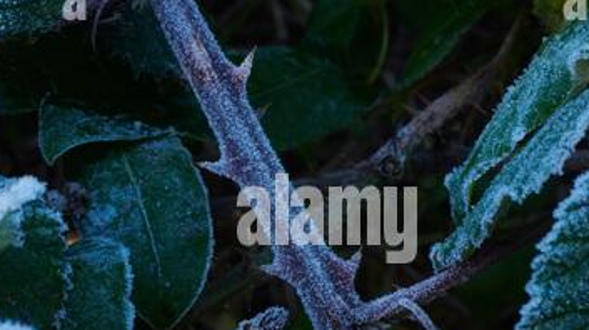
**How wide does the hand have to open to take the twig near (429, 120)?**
0.005 m.

